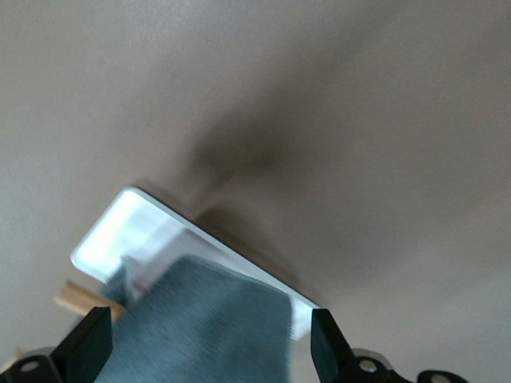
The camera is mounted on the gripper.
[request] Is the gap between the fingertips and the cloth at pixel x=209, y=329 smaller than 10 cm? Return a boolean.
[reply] True
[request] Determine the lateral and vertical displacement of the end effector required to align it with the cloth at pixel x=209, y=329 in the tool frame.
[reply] 0.6 cm to the left, 3.8 cm down
